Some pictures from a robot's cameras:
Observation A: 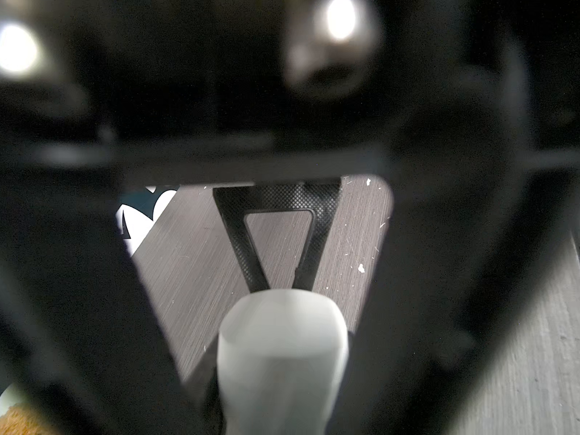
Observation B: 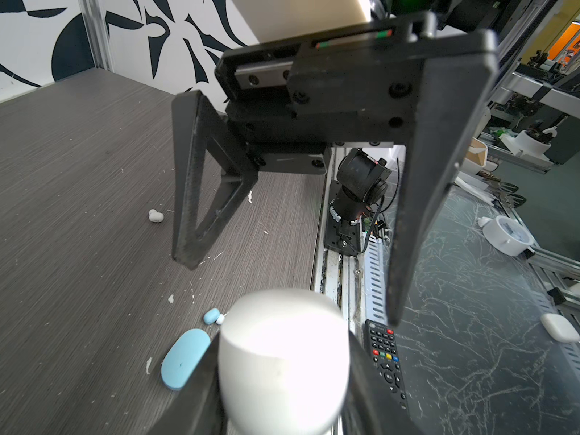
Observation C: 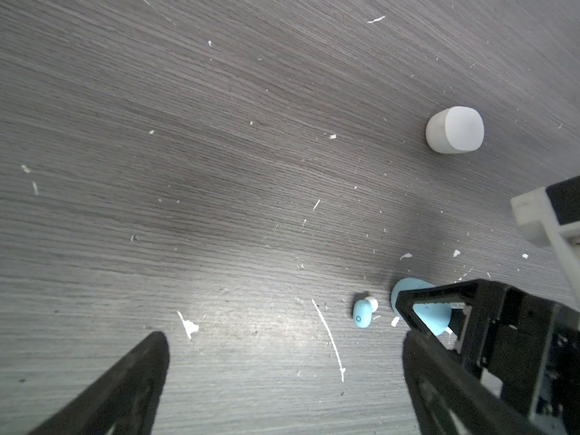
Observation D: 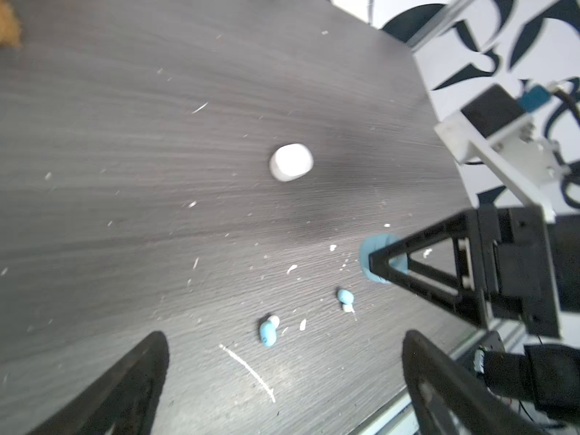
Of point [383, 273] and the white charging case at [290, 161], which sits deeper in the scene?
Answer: white charging case at [290, 161]
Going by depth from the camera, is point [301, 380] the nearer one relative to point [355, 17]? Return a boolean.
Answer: true
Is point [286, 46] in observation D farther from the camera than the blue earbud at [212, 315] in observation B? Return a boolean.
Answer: true
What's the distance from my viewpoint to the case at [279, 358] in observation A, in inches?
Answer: 2.5
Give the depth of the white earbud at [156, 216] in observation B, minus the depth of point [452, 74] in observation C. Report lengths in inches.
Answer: 5.1
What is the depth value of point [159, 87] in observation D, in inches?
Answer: 10.5
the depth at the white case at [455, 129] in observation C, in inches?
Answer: 9.3
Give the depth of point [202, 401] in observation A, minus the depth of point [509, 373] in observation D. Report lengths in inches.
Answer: -12.8
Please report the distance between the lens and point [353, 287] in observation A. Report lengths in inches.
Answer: 12.2
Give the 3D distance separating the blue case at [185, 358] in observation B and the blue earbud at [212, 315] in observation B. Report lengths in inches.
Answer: 2.2
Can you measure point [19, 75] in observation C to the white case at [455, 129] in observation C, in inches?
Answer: 12.9
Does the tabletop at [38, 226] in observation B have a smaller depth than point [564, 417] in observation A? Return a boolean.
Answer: false
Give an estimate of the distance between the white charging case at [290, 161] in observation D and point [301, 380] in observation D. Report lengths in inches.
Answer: 9.2
